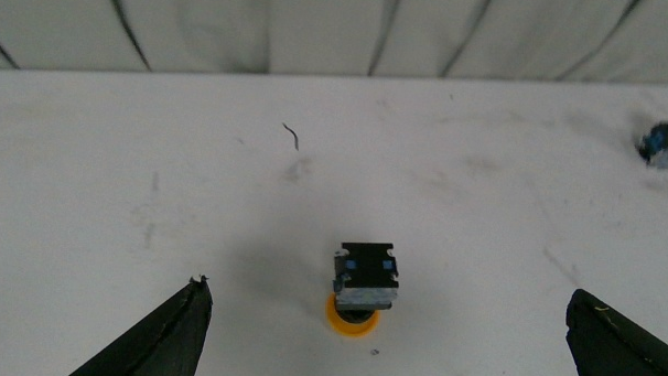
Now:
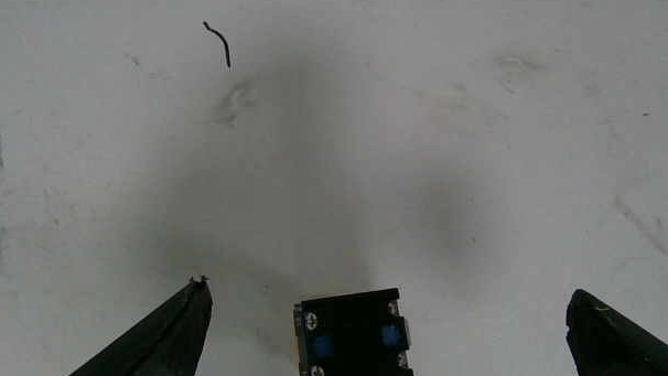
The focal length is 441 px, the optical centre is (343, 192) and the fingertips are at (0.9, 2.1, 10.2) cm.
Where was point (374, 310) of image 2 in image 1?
[379, 252]
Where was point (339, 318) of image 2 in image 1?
[360, 252]
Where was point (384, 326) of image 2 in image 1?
[384, 260]
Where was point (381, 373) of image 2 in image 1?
[382, 280]
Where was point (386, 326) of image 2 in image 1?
[385, 260]
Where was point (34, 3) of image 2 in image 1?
[186, 106]
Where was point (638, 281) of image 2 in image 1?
[559, 302]
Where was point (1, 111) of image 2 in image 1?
[160, 161]
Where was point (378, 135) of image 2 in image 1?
[387, 196]
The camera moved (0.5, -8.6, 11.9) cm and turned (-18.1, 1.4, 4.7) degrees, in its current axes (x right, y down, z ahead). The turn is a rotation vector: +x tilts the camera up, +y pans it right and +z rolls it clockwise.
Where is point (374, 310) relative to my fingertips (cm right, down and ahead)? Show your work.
In image 1: (379, 252)
Lens distortion: small
Without the rotation = (379, 252) rotated by (18.1, -1.4, -4.7) degrees = (367, 109)
Disparity in y = 109 − 310 = -201 px
Pixels from centre = 109 − 192 = -83 px
Depth = (focal length × move down − pixels from centre × move ahead) ÷ disparity = (441 × (-8.6) − (-83) × 11.9) ÷ (-201) = (-3792.6 − (-987.7)) ÷ (-201) = -2804.9 ÷ (-201) = 14.0 cm
Right of the camera = (x − centre x) × depth ÷ focal length = (374 − 343) × 14.0 ÷ 441 = 1.0 cm
Down from the camera = (y − centre y) × depth ÷ focal length = (310 − 192) × 14.0 ÷ 441 = 3.7 cm
From the fingertips = (right, down, depth) − fingertips = (1.0, 3.7, 14.0) − (0.9, 2.1, 10.2) = (0.1, 1.6, 3.8) cm
Between the fingers? no
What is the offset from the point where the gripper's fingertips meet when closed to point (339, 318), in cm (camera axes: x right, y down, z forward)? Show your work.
In image 1: (360, 252)
Lens distortion: small
Without the rotation = (360, 252) rotated by (18.1, -1.4, -4.7) degrees = (348, 110)
Disparity in y = 110 − 318 = -208 px
Pixels from centre = 110 − 192 = -82 px
Depth = (focal length × move down − pixels from centre × move ahead) ÷ disparity = (441 × (-8.6) − (-82) × 11.9) ÷ (-208) = (-3792.6 − (-975.8)) ÷ (-208) = -2816.8 ÷ (-208) = 13.5 cm
Right of the camera = (x − centre x) × depth ÷ focal length = (339 − 343) × 13.5 ÷ 441 = -0.1 cm
Down from the camera = (y − centre y) × depth ÷ focal length = (318 − 192) × 13.5 ÷ 441 = 3.9 cm
From the fingertips = (right, down, depth) − fingertips = (-0.1, 3.9, 13.5) − (0.9, 2.1, 10.2) = (-1.0, 1.8, 3.3) cm
Between the fingers? no
